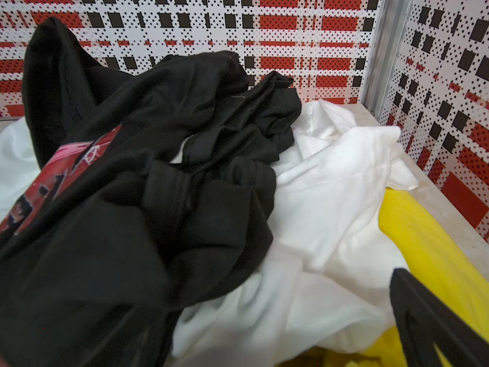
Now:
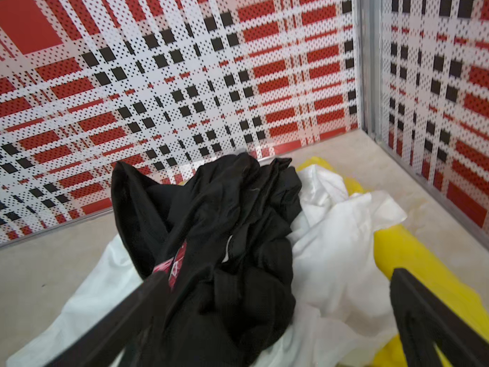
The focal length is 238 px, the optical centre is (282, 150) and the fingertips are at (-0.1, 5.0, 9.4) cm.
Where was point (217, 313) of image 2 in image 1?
[142, 212]
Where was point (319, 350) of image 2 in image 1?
[300, 314]
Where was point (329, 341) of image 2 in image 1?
[321, 303]
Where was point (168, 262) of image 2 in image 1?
[84, 144]
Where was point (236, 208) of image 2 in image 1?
[208, 107]
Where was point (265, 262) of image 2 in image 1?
[237, 176]
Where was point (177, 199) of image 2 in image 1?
[126, 87]
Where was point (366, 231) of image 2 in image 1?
[381, 177]
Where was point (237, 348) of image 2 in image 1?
[167, 272]
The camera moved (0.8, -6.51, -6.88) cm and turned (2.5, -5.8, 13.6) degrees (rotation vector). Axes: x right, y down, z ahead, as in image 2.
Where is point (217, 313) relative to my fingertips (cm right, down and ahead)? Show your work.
Match in image 1: (142, 212)
Lens distortion: small, but non-square pixels can throw off triangulation
Estimated depth: about 15.4 cm
Right of the camera: about -4.3 cm
Down from the camera: about 9.9 cm
From the fingertips = (right, down, depth) - fingertips = (-4.3, 9.9, 15.4) - (-0.1, 5.0, 9.4) = (-4.2, 4.9, 6.0) cm
Between the fingers? no
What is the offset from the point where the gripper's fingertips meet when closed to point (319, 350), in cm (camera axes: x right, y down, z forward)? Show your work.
Match in image 1: (300, 314)
Lens distortion: small
Without the rotation = (300, 314) rotated by (-2.5, 5.8, -13.6) degrees = (367, 321)
Shift in x = 367 - 319 = 48 px
Pixels from centre = 367 - 282 = 85 px
Depth = (focal length * move right - pixels from centre * move ahead) / shift = (238 * 0.8 - 85 * (-6.88)) / 48 = (190.4 - (-584.8)) / 48 = 775.2 / 48 = 16.2 cm
Right of the camera: about 2.4 cm
Down from the camera: about 12.8 cm
From the fingertips = (right, down, depth) - fingertips = (2.4, 12.8, 16.2) - (-0.1, 5.0, 9.4) = (2.5, 7.8, 6.8) cm
Between the fingers? no
